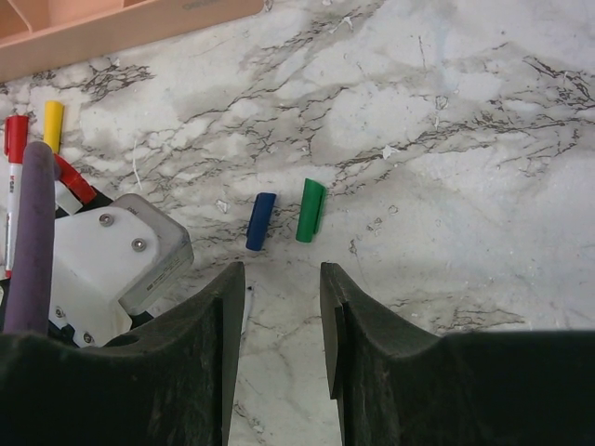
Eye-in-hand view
If you guide a person sharing the camera's view toward the red-capped pen at 15,124 by clock directions, with 12 straight ahead, is it closer to 9 o'clock or 3 o'clock?
Answer: 9 o'clock
If the gripper closed right now aiming at the red-capped pen at 15,124, on which side of the gripper, from the camera's view, would the red-capped pen at 15,124 be left behind, right or left?
Answer: Left
Starting your eye at the blue cap at 265,200 in the image and moving it to the yellow-capped pen at 54,109, does your gaze move left or right?
Answer: Left
Ranking the objects by how close they appear to the image's bottom edge, closest first, does the blue cap at 265,200 rank above the yellow-capped pen at 54,109?
Answer: Yes
Scanning the camera image from right to left, does the yellow-capped pen at 54,109 show up later than the gripper?
Answer: Yes
